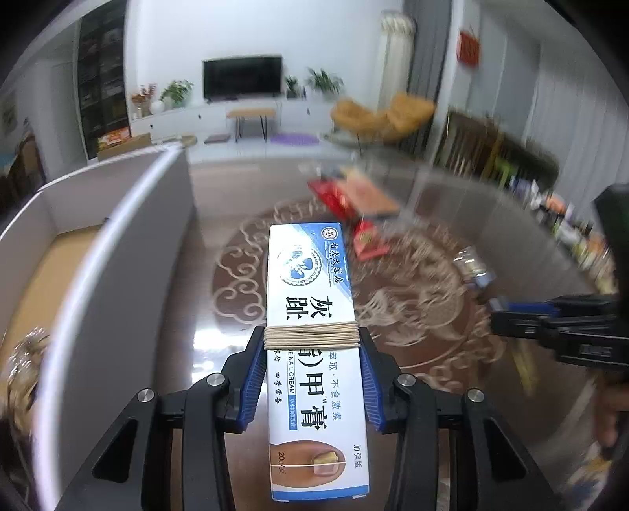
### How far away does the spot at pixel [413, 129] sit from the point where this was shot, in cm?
175.3

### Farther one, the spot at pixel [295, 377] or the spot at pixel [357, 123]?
spot at pixel [357, 123]

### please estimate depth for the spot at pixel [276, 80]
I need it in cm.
209.9

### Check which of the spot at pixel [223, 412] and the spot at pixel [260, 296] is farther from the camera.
spot at pixel [260, 296]

